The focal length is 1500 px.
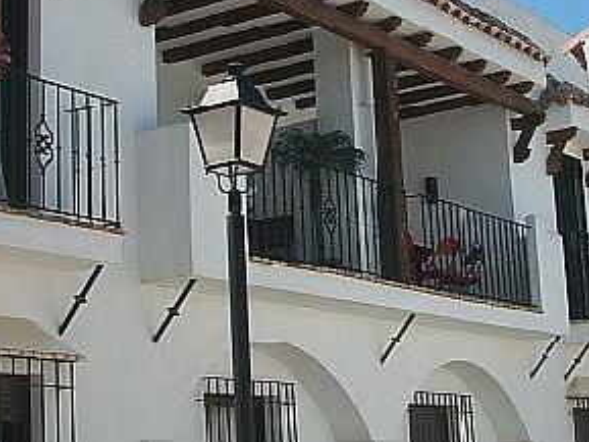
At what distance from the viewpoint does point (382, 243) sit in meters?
14.3

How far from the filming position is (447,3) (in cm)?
1483

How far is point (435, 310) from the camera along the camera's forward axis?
14.2 meters

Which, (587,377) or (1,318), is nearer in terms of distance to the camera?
(1,318)

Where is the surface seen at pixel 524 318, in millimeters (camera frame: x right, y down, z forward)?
(2441, 1041, 15782)

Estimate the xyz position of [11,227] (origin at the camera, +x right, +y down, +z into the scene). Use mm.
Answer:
(-1798, 37, 9725)

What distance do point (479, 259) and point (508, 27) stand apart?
2.66 metres

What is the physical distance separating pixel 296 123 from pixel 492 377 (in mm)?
3493

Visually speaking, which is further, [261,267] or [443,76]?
[443,76]

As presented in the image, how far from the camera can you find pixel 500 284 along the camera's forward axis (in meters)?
16.2

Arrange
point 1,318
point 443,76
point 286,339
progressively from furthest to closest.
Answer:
point 443,76
point 286,339
point 1,318

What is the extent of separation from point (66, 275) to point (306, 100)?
242 inches

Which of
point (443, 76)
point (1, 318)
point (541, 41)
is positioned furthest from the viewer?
point (541, 41)

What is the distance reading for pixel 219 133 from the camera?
7.40m

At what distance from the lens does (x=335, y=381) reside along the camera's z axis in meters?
13.4

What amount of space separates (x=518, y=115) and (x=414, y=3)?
3239 millimetres

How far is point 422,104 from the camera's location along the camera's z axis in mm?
16957

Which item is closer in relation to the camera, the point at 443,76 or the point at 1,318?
the point at 1,318

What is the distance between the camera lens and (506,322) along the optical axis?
15.4 metres

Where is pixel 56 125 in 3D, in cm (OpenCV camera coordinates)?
(-170, -69, 1091)

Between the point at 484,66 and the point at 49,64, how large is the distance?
6270 mm

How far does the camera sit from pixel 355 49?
14690mm

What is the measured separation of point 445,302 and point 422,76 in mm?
2848
